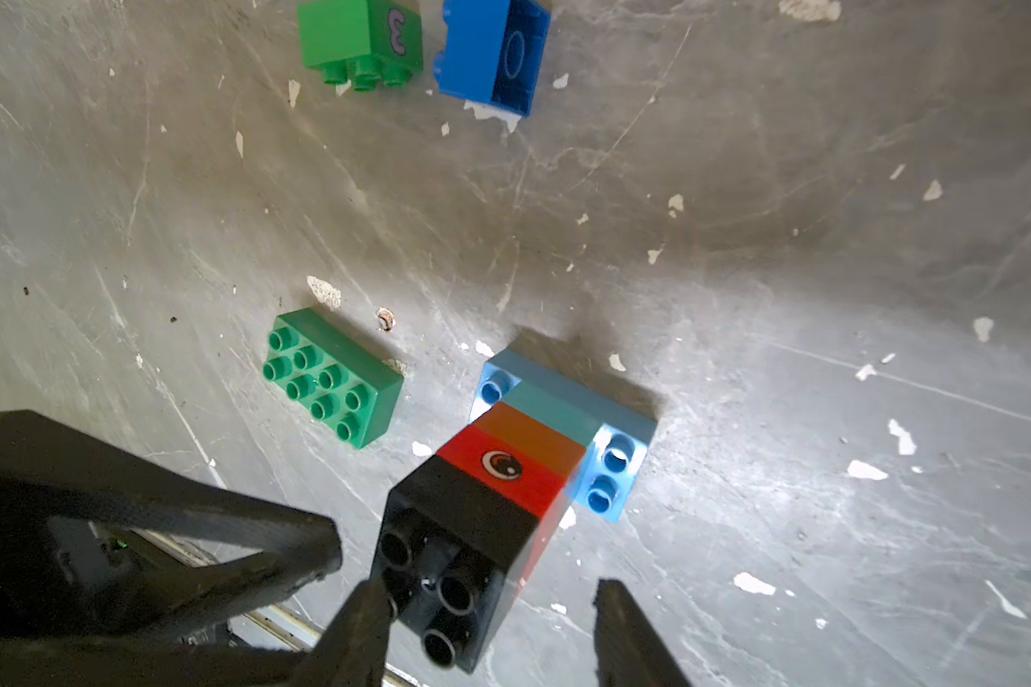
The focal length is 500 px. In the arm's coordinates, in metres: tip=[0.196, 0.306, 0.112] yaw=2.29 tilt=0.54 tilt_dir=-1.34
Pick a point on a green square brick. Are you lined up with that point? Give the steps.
Green square brick: pixel (328, 374)
Spot straight below the gripper: (526, 544)
Offset right in the picture ≈ -0.123 m
Offset up in the picture ≈ 0.001 m
Picture right, in the arm's axes = (cos(yaw), sin(yaw)) = (cos(2.29), sin(2.29)) = (-0.659, 0.752)
Picture up, in the arm's axes = (-sin(yaw), cos(yaw)) = (-0.752, -0.659)
Move = offset right × picture right + offset up × picture up = -0.123 × (-0.659, 0.752) + 0.001 × (-0.752, -0.659) = (0.080, -0.093) m
New position = tip + move = (0.196, 0.306) + (0.080, -0.093) = (0.276, 0.213) m
Distance to move = √(0.080² + (-0.093)²) = 0.123 m
Lined up (within 0.02 m)? 0.123 ≥ 0.02, so no
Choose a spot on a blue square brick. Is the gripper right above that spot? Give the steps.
Blue square brick: pixel (496, 19)
Spot straight below the gripper: (526, 544)
Offset right in the picture ≈ -0.037 m
Offset up in the picture ≈ 0.120 m
Picture right, in the arm's axes = (cos(yaw), sin(yaw)) = (cos(2.29), sin(2.29)) = (-0.659, 0.752)
Picture up, in the arm's axes = (-sin(yaw), cos(yaw)) = (-0.752, -0.659)
Move = offset right × picture right + offset up × picture up = -0.037 × (-0.659, 0.752) + 0.120 × (-0.752, -0.659) = (-0.066, -0.107) m
New position = tip + move = (0.196, 0.306) + (-0.066, -0.107) = (0.130, 0.199) m
Distance to move = √((-0.066)² + (-0.107)²) = 0.126 m
Lined up (within 0.02 m)? 0.126 ≥ 0.02, so no
